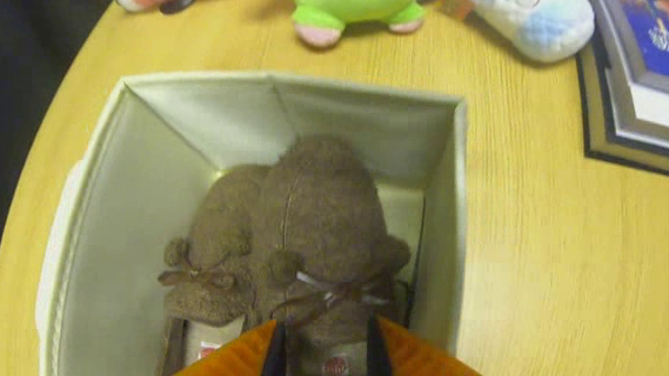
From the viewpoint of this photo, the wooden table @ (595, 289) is 273 millimetres away.
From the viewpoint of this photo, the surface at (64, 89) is 425 millimetres away.
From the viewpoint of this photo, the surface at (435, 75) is 361 millimetres away.
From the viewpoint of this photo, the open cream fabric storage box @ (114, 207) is 202 millimetres away.
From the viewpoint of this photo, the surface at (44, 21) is 610 millimetres away.
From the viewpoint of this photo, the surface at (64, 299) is 160 millimetres away.
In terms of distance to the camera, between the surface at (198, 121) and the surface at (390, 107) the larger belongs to the surface at (198, 121).
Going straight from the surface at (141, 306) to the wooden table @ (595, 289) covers 363 millimetres.
